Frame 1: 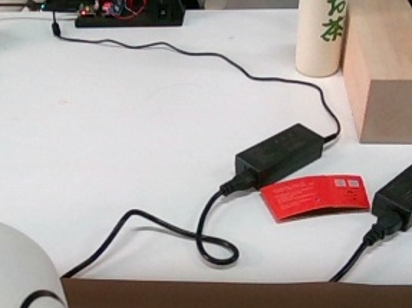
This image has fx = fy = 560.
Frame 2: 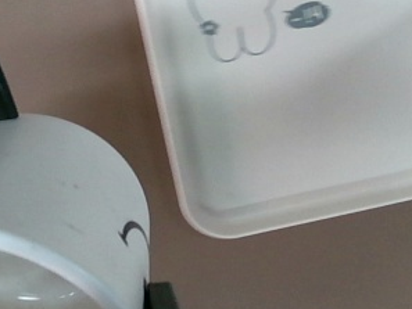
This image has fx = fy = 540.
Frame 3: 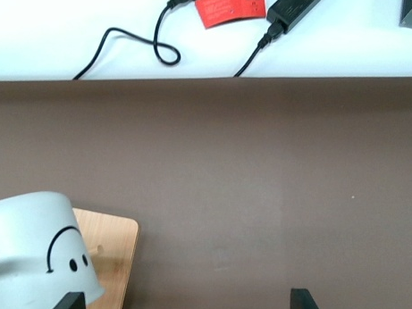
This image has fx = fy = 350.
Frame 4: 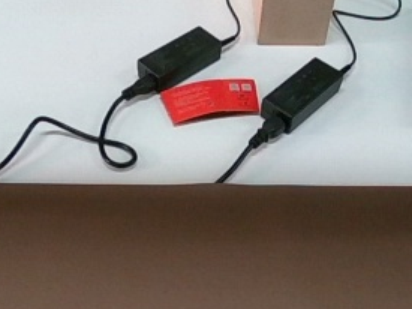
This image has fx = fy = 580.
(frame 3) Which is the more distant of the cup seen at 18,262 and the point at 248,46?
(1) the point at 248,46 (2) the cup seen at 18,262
(1) the point at 248,46
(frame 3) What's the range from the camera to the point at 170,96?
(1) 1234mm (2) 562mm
(2) 562mm
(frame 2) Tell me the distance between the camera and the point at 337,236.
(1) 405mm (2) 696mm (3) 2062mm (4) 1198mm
(1) 405mm
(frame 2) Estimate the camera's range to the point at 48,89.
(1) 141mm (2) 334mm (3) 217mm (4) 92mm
(2) 334mm
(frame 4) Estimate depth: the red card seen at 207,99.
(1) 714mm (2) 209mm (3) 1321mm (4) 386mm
(1) 714mm
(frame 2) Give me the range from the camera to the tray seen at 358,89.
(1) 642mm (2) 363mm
(2) 363mm
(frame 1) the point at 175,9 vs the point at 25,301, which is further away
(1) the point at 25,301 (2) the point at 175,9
(2) the point at 175,9
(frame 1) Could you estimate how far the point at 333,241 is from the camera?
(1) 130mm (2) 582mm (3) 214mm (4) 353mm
(2) 582mm
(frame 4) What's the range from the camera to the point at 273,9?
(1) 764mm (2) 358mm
(1) 764mm
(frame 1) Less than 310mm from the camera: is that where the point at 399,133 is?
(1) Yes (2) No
(2) No
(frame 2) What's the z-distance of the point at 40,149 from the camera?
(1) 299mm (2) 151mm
(2) 151mm
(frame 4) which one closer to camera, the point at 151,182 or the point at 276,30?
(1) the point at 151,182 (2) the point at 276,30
(1) the point at 151,182
